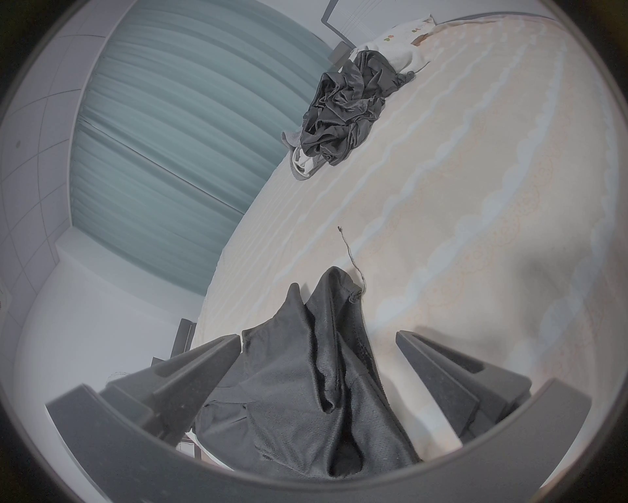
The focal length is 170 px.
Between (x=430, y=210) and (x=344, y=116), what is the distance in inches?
11.24

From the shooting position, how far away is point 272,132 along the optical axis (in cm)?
125.9

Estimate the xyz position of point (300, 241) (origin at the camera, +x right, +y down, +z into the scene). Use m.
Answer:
(-0.021, -0.017, 0.280)

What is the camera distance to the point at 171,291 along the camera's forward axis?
202.5cm

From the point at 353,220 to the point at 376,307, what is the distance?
0.108 metres

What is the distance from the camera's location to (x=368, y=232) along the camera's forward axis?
16.9cm

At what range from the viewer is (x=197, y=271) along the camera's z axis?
2.054 meters

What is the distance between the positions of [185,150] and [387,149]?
5.736 ft

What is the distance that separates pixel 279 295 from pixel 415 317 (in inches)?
7.87

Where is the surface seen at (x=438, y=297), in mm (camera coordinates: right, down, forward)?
(79, 29, 92)

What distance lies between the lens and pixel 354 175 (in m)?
0.241

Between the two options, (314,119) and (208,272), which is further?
(208,272)

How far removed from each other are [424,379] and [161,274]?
9.606 feet

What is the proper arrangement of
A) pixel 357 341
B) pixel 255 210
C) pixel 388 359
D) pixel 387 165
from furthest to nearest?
pixel 255 210 → pixel 387 165 → pixel 357 341 → pixel 388 359

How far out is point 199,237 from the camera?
5.724 ft

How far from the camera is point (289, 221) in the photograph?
369 millimetres

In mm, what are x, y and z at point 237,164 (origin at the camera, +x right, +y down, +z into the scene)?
(-690, -789, 1370)

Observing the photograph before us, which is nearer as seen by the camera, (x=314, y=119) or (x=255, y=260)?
(x=314, y=119)

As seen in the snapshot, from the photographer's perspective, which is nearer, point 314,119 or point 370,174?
point 370,174

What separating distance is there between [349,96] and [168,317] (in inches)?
114.15

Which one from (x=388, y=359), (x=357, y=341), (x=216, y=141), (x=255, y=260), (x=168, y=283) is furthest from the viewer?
(x=168, y=283)

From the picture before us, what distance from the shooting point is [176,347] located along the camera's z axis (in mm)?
1624

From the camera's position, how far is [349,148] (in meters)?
0.283
